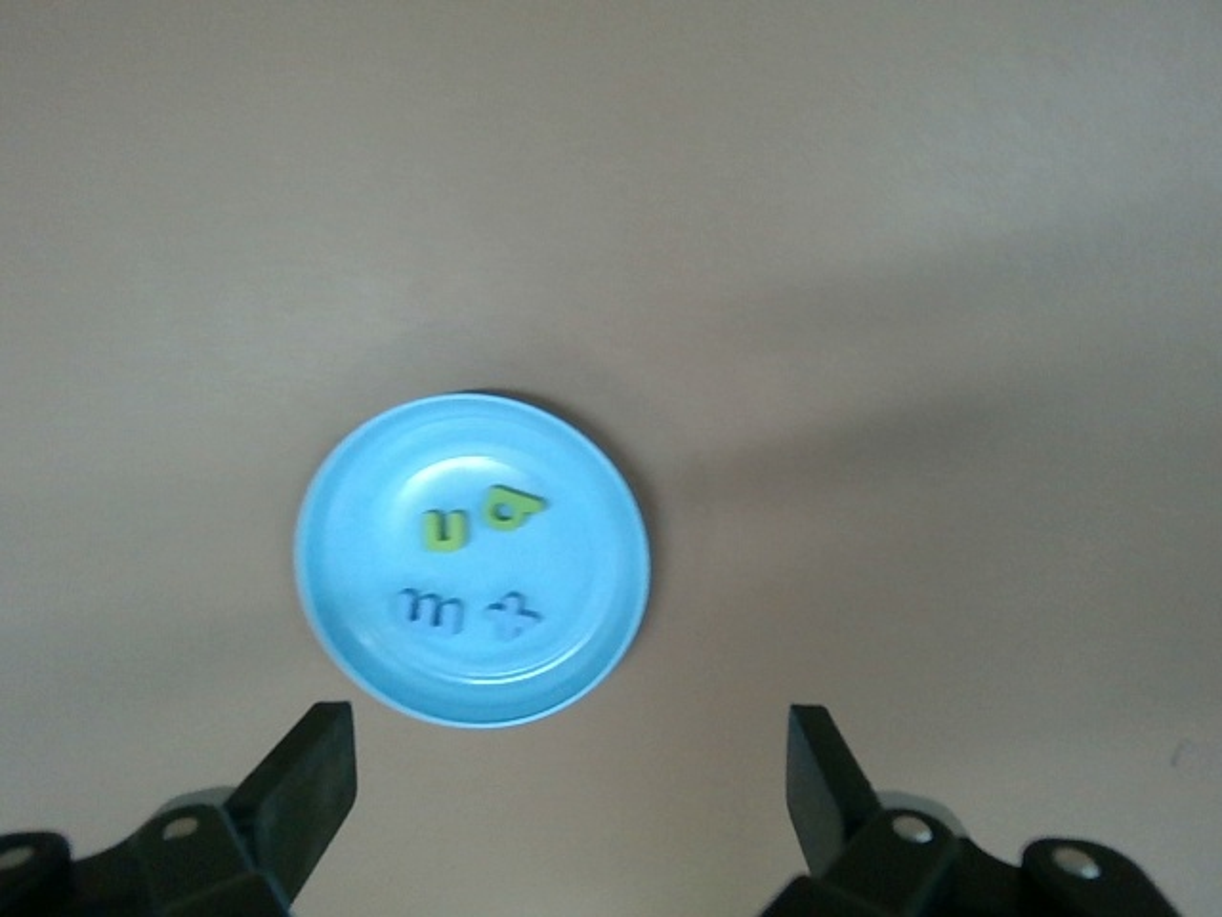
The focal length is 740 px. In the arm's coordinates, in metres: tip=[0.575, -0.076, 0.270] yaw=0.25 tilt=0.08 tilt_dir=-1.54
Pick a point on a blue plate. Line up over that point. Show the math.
Blue plate: pixel (472, 549)
Going straight down, the gripper lands at: (607, 499)
Offset right in the picture: about -0.081 m
Offset up in the picture: about -0.031 m
Picture right, in the arm's axes = (cos(yaw), sin(yaw)) = (cos(0.25), sin(0.25)) = (0.969, 0.247)
Picture up, in the arm's axes = (-sin(yaw), cos(yaw)) = (-0.247, 0.969)
Move = offset right * picture right + offset up * picture up = -0.081 * (0.969, 0.247) + (-0.031) * (-0.247, 0.969) = (-0.071, -0.050) m
Target = tip + move = (0.575, -0.076) + (-0.071, -0.050) = (0.504, -0.126) m
Distance to move = sqrt((-0.071)^2 + (-0.050)^2) = 0.087 m
Lined up before moving (within 0.02 m)? 0.087 >= 0.02, so no
